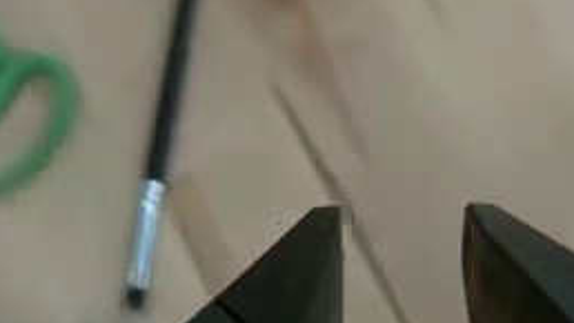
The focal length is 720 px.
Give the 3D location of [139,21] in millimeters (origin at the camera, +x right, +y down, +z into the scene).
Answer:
(-46, -44, 229)

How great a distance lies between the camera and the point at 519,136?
0.679 ft

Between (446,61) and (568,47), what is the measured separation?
0.037 m

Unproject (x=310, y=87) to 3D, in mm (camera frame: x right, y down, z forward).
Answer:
(7, -22, 218)

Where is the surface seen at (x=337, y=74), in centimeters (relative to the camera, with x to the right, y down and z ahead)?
(1.5, -2.6, 21.8)

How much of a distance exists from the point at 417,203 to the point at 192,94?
0.074m

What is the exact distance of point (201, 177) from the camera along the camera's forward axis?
8.52 inches

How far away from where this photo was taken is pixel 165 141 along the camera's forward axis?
0.713ft

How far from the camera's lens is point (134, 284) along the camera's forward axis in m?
0.210

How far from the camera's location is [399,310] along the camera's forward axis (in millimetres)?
202

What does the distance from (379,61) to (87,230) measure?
99 millimetres

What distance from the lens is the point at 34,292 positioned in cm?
21.5

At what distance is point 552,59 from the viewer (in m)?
0.210

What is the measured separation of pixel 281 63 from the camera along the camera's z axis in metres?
0.221

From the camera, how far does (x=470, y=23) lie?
21.6 cm

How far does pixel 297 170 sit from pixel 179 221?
3.7 cm

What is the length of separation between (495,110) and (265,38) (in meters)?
0.072

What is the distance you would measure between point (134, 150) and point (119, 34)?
0.123ft
